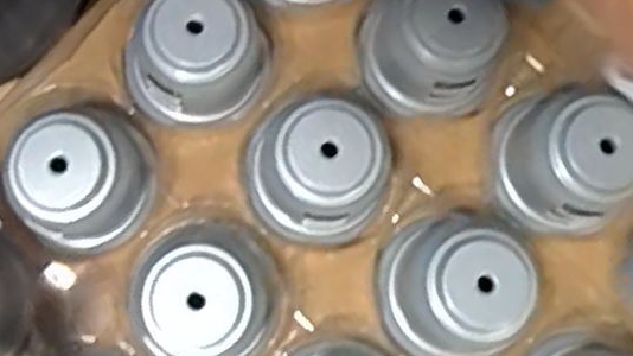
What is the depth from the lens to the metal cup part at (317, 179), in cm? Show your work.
Edge pixels: (320, 94), (320, 246)
Actual span parallel to the image plane ~ 8.9 cm
Span in the image = 246 - 94 = 152 px
Focal length ~ 920 px
Distance = focal length * actual span / span in the image = 920 * 8.9 / 152 = 53.9 cm
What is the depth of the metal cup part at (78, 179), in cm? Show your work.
Edge pixels: (1, 179), (154, 179)
Actual span parallel to the image plane ~ 9.0 cm
Span in the image = 154 - 1 = 153 px
Distance = focal length * actual span / span in the image = 920 * 9.0 / 153 = 54.1 cm
